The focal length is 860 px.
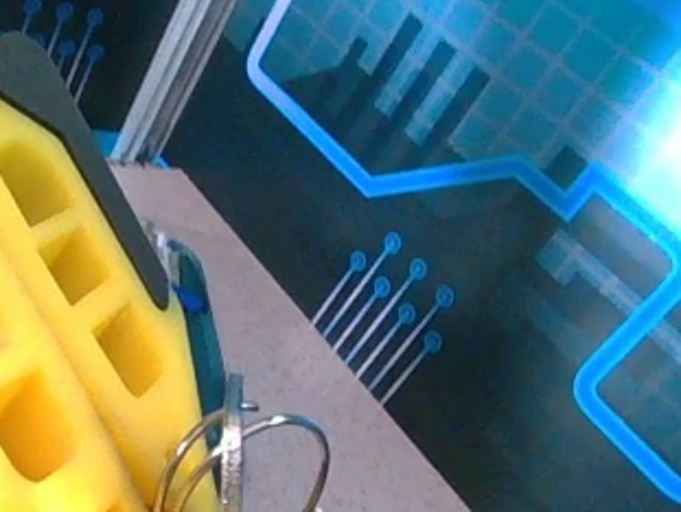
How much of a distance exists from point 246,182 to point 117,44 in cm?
20.4

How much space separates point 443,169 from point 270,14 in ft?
0.879

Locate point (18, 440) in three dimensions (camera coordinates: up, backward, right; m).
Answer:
(-0.019, -0.086, -0.034)

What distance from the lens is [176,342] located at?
108 millimetres

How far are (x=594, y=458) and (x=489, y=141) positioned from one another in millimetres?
276

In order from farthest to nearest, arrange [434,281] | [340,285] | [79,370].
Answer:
1. [340,285]
2. [434,281]
3. [79,370]

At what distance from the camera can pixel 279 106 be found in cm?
90.4

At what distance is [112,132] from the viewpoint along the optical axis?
996 millimetres

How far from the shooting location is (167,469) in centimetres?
9.6

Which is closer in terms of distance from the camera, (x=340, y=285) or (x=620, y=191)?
(x=620, y=191)

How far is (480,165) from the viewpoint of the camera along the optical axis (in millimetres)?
767

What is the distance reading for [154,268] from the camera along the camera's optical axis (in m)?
0.110

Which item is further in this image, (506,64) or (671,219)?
(506,64)

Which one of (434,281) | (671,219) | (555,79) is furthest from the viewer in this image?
(434,281)

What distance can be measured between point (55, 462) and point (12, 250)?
0.023 m

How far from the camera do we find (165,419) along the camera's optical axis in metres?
0.100

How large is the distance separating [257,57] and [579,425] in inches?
19.39

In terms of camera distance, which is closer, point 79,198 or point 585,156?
point 79,198

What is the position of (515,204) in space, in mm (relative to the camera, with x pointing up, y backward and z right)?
(42, -749, 144)

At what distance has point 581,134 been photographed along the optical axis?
715mm

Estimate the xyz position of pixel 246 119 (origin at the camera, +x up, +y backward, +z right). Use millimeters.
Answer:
(148, -933, -103)

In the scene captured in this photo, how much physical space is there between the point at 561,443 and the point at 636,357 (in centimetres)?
9.4

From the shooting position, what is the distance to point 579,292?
2.349 feet
